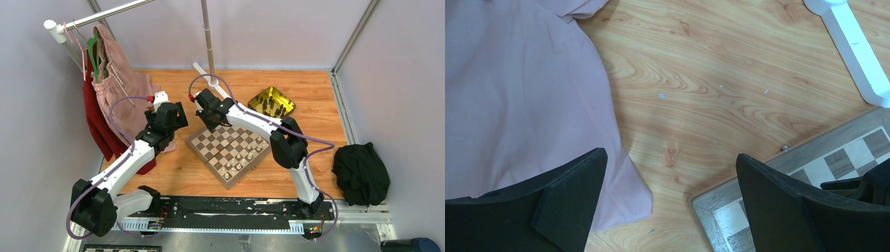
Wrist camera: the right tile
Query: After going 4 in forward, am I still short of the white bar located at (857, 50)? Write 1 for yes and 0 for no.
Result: 1
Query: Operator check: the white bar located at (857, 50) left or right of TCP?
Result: right
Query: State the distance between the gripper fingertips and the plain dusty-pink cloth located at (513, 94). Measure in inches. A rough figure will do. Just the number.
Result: 7
